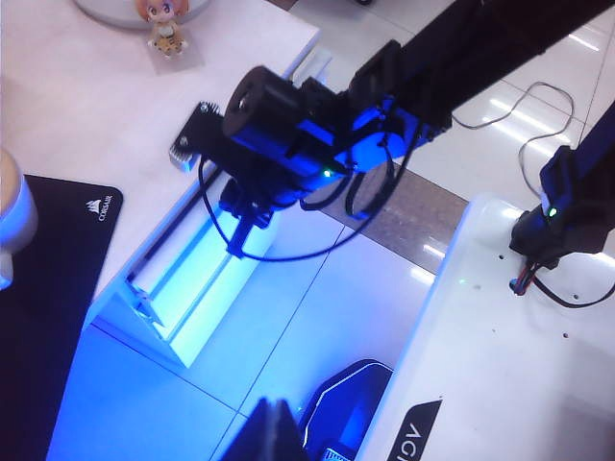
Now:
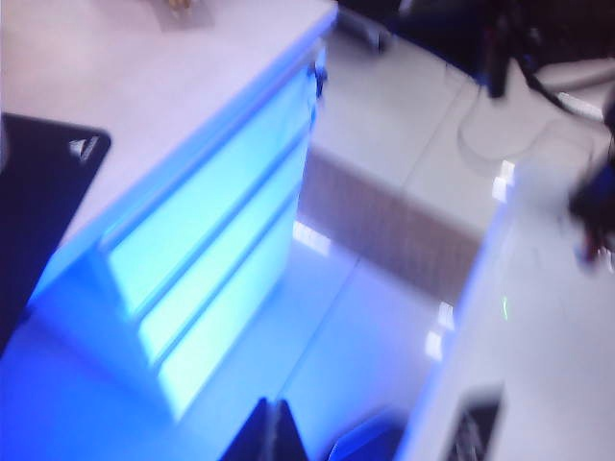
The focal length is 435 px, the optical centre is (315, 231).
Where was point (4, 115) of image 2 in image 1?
[26, 176]
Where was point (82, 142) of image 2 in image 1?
[97, 202]
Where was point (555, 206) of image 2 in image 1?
[499, 245]
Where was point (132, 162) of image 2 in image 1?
[142, 217]
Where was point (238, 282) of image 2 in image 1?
[234, 263]
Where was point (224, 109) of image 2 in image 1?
hidden
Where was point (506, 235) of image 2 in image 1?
[456, 270]
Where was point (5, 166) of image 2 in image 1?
[36, 230]
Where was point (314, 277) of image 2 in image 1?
[304, 241]
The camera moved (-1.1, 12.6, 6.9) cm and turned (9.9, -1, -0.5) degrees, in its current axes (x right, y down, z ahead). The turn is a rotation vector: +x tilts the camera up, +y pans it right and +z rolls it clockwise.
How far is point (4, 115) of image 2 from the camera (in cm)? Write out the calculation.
In image 1: (26, 176)
Lens distortion: small
Corrected for the turn = (26, 176) rotated by (-9.9, 1, 0.5) degrees = (39, 249)
Shift in y = 249 − 115 = 134 px
Pixels from centre = 249 − 231 = 18 px
Depth = (focal length × move down − pixels from centre × move ahead) ÷ shift = (435 × 12.6 − 18 × 6.9) ÷ 134 = (5481 − 124.2) ÷ 134 = 5356.8 ÷ 134 = 40.0 cm
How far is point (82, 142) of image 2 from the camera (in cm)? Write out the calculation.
In image 1: (97, 202)
Lens distortion: small
Corrected for the turn = (97, 202) rotated by (-9.9, 1, 0.5) degrees = (106, 275)
Shift in y = 275 − 142 = 133 px
Pixels from centre = 275 − 231 = 44 px
Depth = (focal length × move down − pixels from centre × move ahead) ÷ shift = (435 × 12.6 − 44 × 6.9) ÷ 133 = (5481 − 303.6) ÷ 133 = 5177.4 ÷ 133 = 38.9 cm
